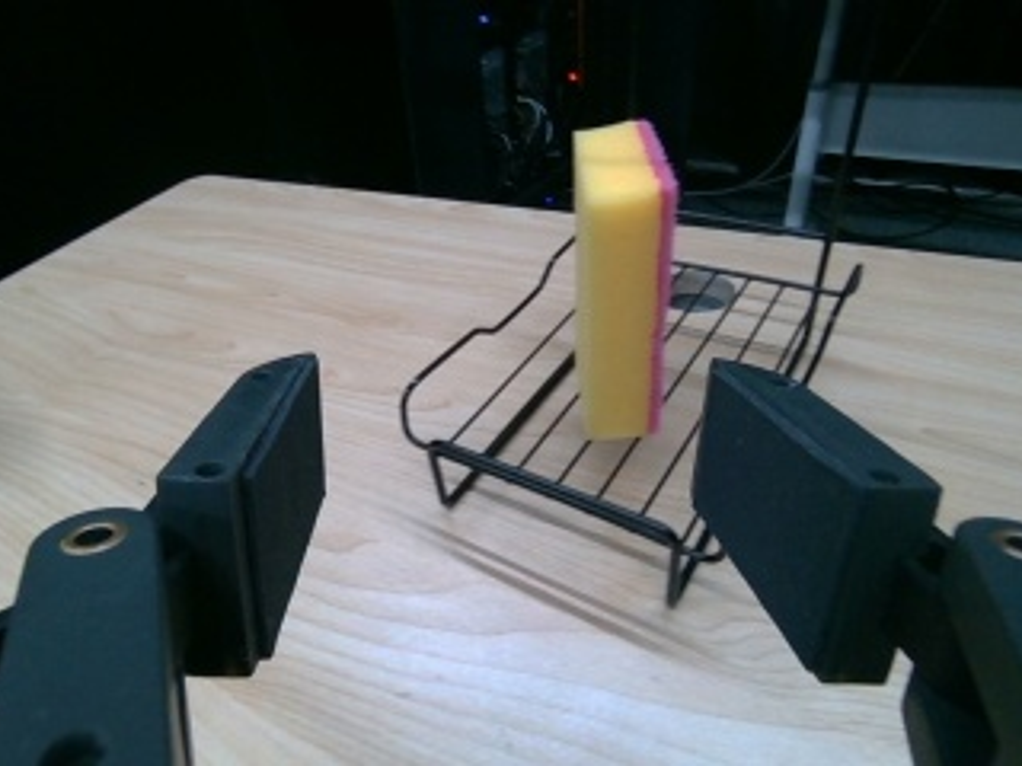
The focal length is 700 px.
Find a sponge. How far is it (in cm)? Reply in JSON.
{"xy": [624, 177], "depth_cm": 23.5}
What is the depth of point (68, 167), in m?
1.057
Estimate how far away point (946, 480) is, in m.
0.291
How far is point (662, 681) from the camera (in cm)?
24.1
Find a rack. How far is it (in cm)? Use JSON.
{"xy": [742, 314], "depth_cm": 40.3}
